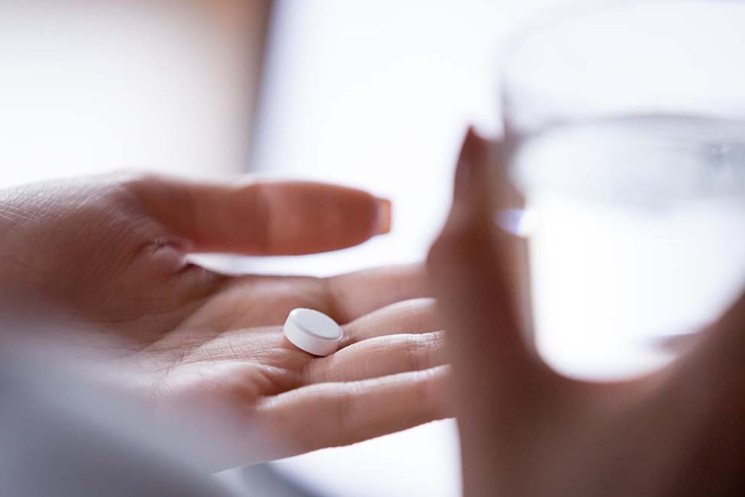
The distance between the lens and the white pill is 25.3 cm.
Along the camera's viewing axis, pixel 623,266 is 19.6 cm out.
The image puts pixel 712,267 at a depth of 18.8 cm.
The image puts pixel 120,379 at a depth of 25.1 cm.
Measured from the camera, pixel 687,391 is 16.9 cm away.
